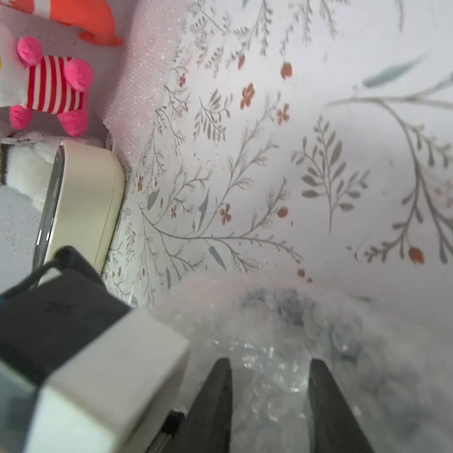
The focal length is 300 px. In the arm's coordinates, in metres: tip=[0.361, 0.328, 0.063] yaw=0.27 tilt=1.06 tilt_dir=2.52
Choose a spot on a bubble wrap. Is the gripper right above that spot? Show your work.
Bubble wrap: at (446, 395)
Going straight down, the gripper lands at: (271, 379)
Gap right in the picture ≈ 0.034 m
Gap up in the picture ≈ -0.005 m
Picture right, in the arm's axes = (cos(yaw), sin(yaw)) = (cos(0.27), sin(0.27)) = (0.964, 0.267)
Picture up, in the arm's axes = (-sin(yaw), cos(yaw)) = (-0.267, 0.964)
Move = gap right × picture right + gap up × picture up = 0.034 × (0.964, 0.267) + (-0.005) × (-0.267, 0.964) = (0.034, 0.004) m
Goal = tip + move = (0.361, 0.328) + (0.034, 0.004) = (0.395, 0.332) m
Distance to move = √(0.034² + 0.004²) = 0.034 m
Lined up (within 0.02 m)? 0.034 ≥ 0.02, so no
